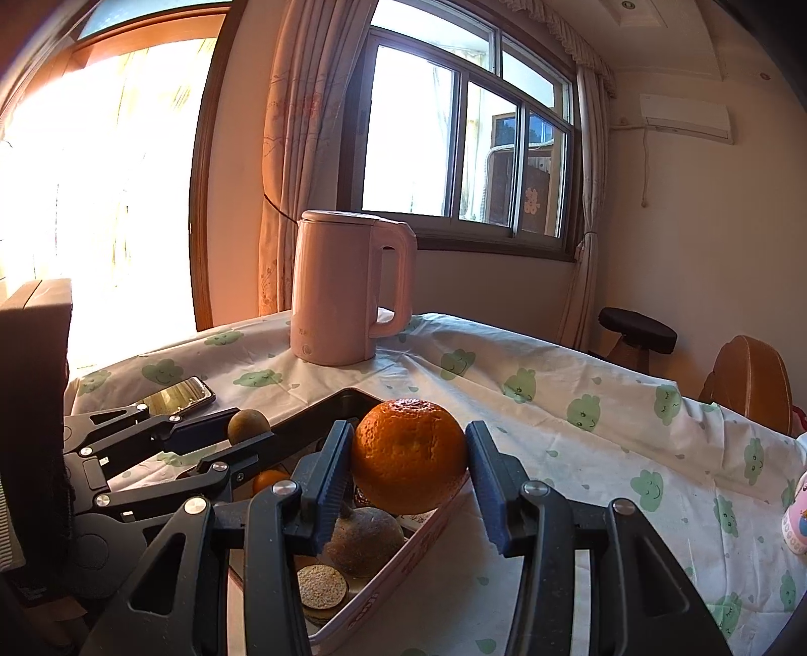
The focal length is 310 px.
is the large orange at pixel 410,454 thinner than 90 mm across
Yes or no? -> Yes.
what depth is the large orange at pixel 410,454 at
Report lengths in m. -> 0.099 m.
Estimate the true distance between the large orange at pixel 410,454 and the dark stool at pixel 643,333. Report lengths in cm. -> 198.1 cm.
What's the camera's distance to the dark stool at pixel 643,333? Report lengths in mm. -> 1470 mm.
